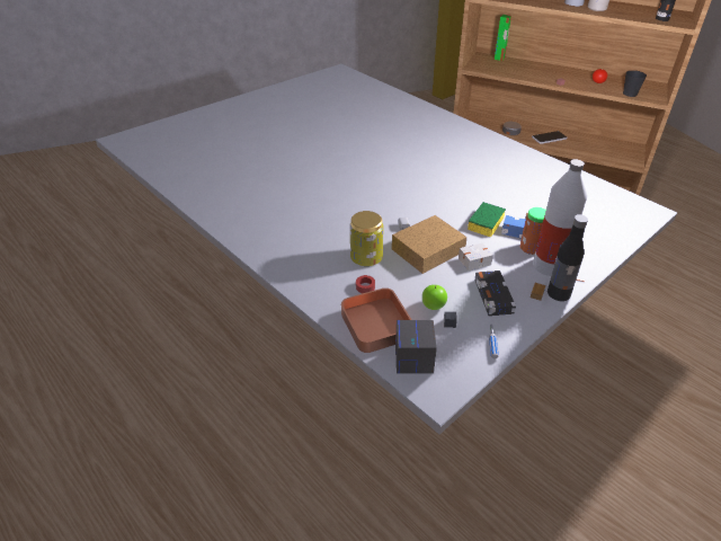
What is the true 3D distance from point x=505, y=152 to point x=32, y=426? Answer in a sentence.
Point x=32, y=426 lies at a distance from point x=505, y=152 of about 1.96 m.
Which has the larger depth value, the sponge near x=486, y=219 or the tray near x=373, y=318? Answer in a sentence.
Of the sponge near x=486, y=219 and the tray near x=373, y=318, the one farther from the camera is the sponge.
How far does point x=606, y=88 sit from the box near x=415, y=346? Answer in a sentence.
The box near x=415, y=346 and point x=606, y=88 sit about 1.72 m from each other.
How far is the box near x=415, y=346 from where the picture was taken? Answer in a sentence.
The distance from the camera to the box near x=415, y=346 is 1.15 m.
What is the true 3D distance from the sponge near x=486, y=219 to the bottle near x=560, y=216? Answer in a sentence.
The sponge near x=486, y=219 and the bottle near x=560, y=216 are 0.28 m apart.
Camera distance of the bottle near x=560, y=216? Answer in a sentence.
The bottle near x=560, y=216 has a depth from the camera of 1.32 m.
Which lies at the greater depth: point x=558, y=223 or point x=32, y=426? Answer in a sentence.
Of the pair point x=558, y=223 and point x=32, y=426, the one farther out is point x=32, y=426.
